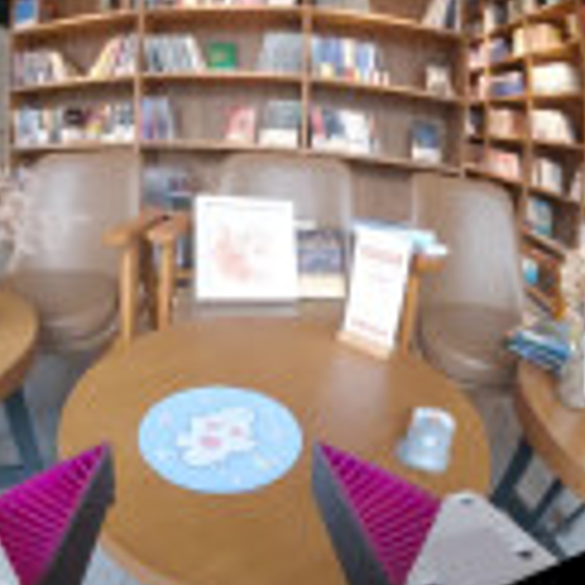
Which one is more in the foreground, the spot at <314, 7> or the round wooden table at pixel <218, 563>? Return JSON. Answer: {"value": "round wooden table at pixel <218, 563>"}
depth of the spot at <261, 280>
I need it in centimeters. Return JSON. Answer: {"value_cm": 117.5}
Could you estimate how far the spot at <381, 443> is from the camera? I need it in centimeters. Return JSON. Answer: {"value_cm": 52.2}
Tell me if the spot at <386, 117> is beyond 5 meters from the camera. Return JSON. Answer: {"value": false}
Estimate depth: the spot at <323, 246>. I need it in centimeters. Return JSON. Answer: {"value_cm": 127.7}
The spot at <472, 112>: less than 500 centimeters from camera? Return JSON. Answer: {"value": true}
